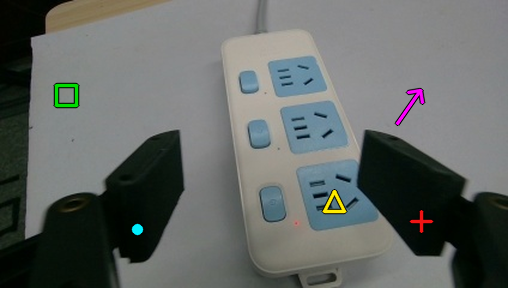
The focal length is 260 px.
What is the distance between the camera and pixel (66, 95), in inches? The distance from the camera to pixel (66, 95) is 8.5 inches.
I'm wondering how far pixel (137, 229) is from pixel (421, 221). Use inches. The vector from pixel (421, 221) to pixel (137, 229) has a length of 3.1 inches.
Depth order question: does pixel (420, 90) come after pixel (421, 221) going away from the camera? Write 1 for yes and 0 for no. 1
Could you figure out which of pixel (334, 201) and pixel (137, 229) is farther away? Of pixel (334, 201) and pixel (137, 229), the one sitting further away is pixel (334, 201).
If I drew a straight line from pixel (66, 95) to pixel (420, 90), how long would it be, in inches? The segment joining pixel (66, 95) and pixel (420, 90) has a length of 11.3 inches.
